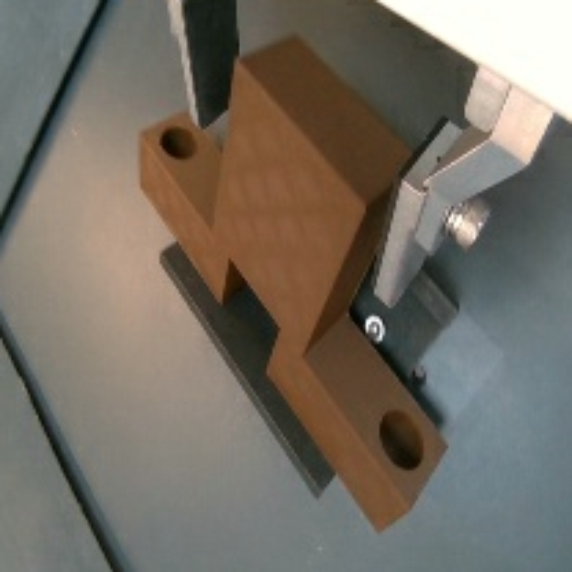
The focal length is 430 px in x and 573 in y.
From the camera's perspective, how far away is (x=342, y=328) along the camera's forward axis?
19.3cm

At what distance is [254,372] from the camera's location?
20.6cm

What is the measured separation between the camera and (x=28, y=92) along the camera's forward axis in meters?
0.29

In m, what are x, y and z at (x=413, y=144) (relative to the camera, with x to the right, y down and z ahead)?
(0.063, -0.052, 0.211)

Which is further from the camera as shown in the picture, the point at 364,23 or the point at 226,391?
the point at 226,391

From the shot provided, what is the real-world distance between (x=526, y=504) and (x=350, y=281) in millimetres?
112

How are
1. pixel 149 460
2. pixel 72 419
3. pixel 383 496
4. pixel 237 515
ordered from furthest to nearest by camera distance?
pixel 72 419
pixel 149 460
pixel 237 515
pixel 383 496

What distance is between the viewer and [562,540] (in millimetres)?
188

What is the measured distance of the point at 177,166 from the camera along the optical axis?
0.689 ft

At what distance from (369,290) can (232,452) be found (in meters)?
0.11

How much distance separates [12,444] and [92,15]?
0.23 m

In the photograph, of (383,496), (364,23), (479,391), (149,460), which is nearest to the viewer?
(383,496)

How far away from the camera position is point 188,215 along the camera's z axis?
8.18 inches

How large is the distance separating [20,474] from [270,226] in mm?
239

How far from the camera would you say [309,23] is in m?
0.23

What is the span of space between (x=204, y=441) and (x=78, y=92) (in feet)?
0.67

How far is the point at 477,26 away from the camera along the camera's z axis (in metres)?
0.06

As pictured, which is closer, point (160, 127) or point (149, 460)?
point (160, 127)

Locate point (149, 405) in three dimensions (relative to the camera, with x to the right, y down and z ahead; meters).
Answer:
(-0.087, 0.057, 0.271)

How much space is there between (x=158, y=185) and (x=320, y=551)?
167 mm

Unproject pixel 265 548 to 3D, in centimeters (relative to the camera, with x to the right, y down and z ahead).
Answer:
(-1.2, 10.9, 24.0)

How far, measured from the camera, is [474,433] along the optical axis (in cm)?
20.1

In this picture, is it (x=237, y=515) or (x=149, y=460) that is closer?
(x=237, y=515)
